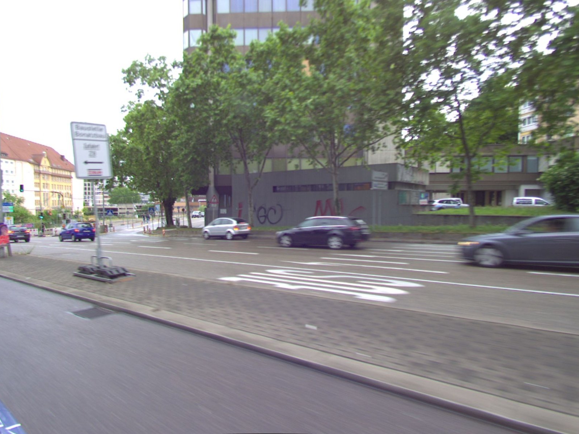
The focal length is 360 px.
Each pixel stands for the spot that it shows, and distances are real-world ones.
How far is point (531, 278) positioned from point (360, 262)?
14.6 feet

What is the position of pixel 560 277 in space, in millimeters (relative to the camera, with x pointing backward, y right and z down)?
(-8413, 6037, 1314)

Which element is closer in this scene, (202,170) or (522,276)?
(522,276)

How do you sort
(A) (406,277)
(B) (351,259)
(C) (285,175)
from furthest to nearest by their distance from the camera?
(C) (285,175) → (B) (351,259) → (A) (406,277)

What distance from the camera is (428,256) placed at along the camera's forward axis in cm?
1284

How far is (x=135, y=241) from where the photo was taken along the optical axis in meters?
28.3

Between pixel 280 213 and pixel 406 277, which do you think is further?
pixel 280 213

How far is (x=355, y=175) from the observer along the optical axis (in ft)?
96.3

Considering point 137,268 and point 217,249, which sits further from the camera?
point 217,249

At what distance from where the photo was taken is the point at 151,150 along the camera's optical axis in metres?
28.0

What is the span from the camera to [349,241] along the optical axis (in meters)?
15.7

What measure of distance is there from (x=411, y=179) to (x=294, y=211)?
10317 millimetres

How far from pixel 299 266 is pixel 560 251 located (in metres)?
6.48

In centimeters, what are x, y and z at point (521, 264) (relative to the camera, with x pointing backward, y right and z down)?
(-967, 597, 120)

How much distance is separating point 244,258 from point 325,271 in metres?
4.35

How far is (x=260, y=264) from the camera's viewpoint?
11.1 m

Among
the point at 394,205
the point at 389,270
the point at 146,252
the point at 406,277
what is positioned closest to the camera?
the point at 406,277

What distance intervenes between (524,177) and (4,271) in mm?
45909

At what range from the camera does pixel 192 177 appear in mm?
28585

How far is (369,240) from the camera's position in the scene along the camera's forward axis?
15298 millimetres

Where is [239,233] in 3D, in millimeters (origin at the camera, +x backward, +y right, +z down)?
(-23836, -3352, 1059)

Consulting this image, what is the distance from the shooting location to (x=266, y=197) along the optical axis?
34914 millimetres

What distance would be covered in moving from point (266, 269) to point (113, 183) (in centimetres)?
2821
